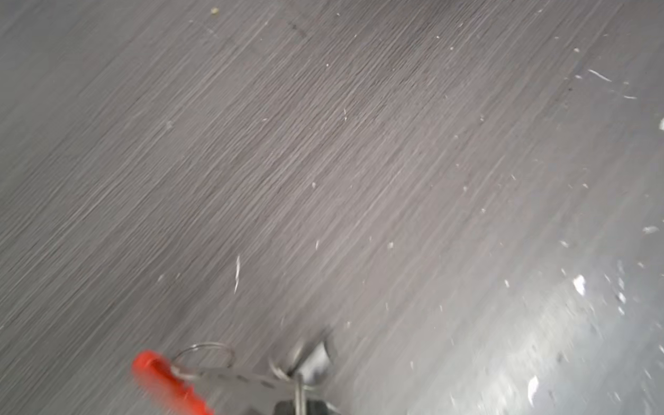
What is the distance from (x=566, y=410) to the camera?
9.73 inches

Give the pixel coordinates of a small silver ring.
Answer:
(317, 362)

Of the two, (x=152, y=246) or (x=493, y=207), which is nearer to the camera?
(x=152, y=246)

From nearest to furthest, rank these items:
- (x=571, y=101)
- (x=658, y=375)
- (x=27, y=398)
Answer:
(x=27, y=398)
(x=658, y=375)
(x=571, y=101)

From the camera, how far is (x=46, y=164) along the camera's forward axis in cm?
26.3

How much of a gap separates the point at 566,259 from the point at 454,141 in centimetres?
11.1

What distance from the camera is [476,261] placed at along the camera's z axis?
0.868 feet

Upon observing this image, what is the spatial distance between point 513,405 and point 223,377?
19.6 cm

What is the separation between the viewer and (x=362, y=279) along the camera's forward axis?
257 millimetres

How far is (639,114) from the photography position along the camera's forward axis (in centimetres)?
29.7

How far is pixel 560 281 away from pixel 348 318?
0.15 m

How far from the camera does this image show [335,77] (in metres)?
0.29

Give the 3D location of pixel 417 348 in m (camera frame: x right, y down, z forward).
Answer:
(0.058, 0.092, 0.249)

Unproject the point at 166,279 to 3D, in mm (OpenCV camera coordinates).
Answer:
(-122, 50, 248)

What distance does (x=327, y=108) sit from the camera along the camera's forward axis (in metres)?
0.28

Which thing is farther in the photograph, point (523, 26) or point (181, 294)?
point (523, 26)

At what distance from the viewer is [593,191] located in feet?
0.92

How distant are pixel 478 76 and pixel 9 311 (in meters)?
0.39
